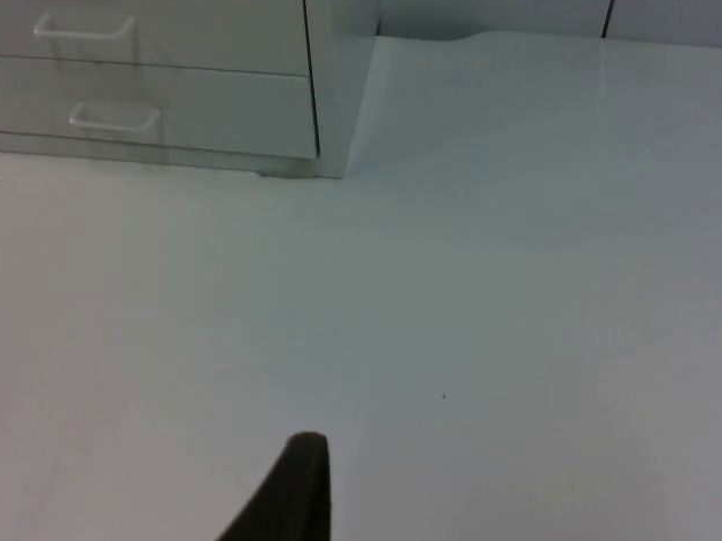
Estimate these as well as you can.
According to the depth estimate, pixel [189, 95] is 0.539 m from the camera.
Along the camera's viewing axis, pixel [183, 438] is 0.435 m out.
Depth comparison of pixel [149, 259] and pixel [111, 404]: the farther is pixel [149, 259].
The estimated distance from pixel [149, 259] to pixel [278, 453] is 0.195 m.
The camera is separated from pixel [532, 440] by 0.425 m.
